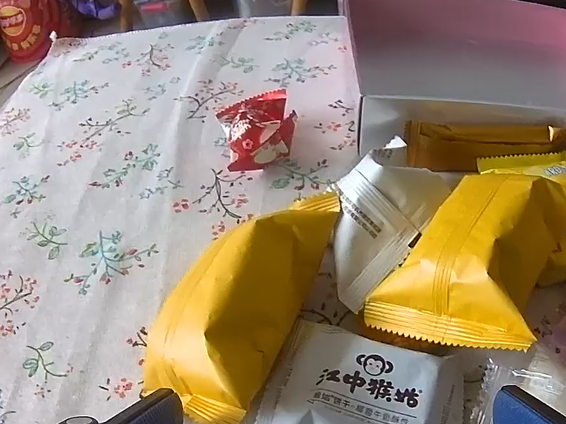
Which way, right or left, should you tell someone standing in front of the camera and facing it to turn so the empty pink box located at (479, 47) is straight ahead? left
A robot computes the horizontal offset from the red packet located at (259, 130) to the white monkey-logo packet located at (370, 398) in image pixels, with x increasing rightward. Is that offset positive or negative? positive
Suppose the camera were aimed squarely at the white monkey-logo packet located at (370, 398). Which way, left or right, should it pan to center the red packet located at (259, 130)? left
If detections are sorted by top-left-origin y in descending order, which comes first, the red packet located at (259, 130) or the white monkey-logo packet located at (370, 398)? the white monkey-logo packet
